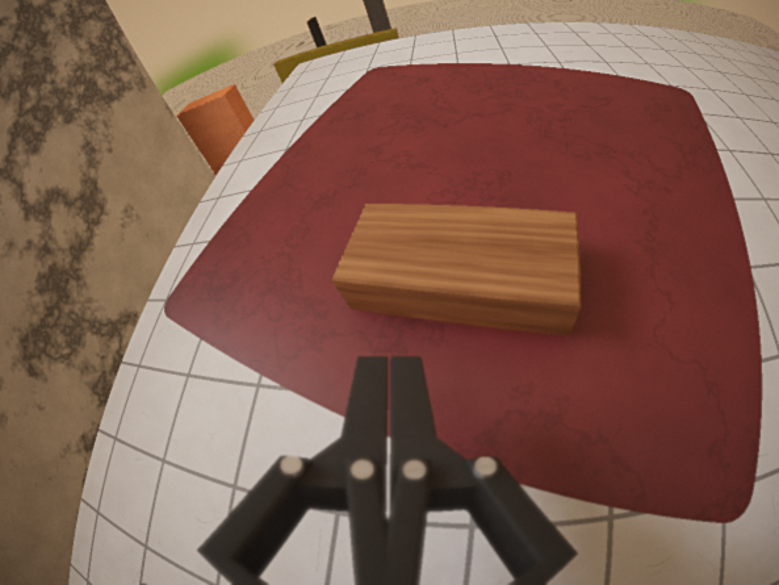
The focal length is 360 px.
> how far do I still have to push forward to be even with the block
Answer in m. Just the number.
0.045
> Teleop check — nudging the hand 0.11m forward, would it still be short of the surface at (155,343)?
No.
> In gripper coordinates, how is the surface at (560,189) offset from the fingertips (m)? Just the number. Count left and down and forward as positive.
(-0.097, -0.029, 0.107)
> aim check on the block, tolerance 0.02m
No.
> Measure how far the surface at (401,96) is from the gripper's fingertips. Answer in m. Just the number.
0.270
